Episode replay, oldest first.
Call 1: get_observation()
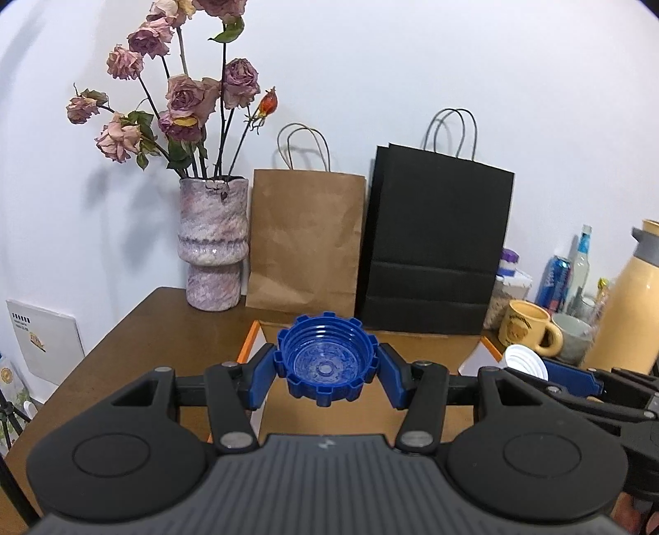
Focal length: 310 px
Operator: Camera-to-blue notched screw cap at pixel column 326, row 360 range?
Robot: I'd estimate 6.0 inches.
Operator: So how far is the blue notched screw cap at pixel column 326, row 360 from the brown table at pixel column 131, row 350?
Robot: Looks like 15.2 inches.
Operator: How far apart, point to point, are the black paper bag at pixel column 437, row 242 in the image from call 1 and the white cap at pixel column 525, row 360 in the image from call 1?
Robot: About 14.0 inches, straight-line.
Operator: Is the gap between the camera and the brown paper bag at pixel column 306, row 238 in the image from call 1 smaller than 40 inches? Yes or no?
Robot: yes
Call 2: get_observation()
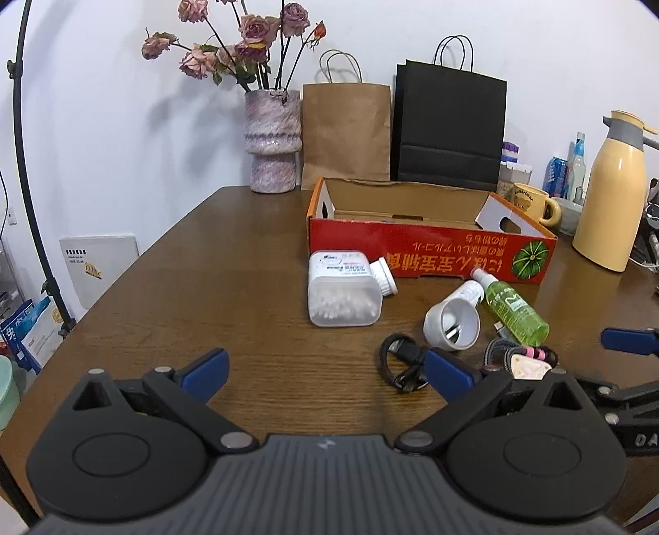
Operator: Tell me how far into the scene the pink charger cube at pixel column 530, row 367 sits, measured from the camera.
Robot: I'd say 6.9 inches.
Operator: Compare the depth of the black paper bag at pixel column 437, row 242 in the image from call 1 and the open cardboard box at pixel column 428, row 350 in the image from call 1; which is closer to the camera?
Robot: The closer one is the open cardboard box.
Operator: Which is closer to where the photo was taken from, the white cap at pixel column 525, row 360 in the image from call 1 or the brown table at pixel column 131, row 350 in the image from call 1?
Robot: The white cap is the nearer one.
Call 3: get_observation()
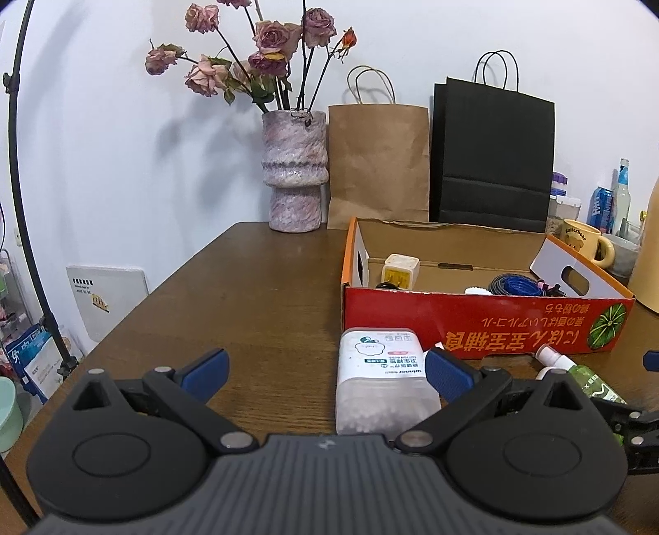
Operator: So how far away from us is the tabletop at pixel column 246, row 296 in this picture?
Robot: It's roughly 14.4 inches from the lens.
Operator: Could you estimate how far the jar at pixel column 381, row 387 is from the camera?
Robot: Depth: 6.9 inches.
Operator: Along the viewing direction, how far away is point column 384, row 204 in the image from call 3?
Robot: Close to 23.5 inches.
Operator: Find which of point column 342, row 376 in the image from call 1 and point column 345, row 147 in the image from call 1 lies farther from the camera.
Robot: Point column 345, row 147 in the image from call 1 is the more distant one.
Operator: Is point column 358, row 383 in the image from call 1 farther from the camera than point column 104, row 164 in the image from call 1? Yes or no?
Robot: no
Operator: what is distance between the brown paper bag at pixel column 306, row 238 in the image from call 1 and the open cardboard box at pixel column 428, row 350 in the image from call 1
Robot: roughly 11.2 inches
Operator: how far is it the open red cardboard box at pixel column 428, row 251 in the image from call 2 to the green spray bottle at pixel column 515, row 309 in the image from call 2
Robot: It comes to 4.7 inches.
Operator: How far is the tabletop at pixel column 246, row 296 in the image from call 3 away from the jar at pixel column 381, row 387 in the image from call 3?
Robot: They're about 9.3 inches apart.
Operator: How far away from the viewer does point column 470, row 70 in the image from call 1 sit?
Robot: It's about 19.6 inches away.
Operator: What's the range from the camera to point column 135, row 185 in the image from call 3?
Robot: Close to 27.8 inches.
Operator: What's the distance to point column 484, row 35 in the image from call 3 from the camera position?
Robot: Point column 484, row 35 in the image from call 3 sits about 18.7 inches away.
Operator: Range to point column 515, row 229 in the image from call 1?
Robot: Around 24.6 inches.
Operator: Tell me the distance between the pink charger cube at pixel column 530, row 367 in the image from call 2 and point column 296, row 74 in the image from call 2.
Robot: 29.8 inches
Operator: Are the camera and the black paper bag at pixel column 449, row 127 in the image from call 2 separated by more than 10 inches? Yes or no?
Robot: yes
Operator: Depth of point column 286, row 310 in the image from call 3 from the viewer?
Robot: That's 13.4 inches.
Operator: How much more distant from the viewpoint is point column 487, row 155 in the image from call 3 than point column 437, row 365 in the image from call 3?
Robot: About 14.9 inches.
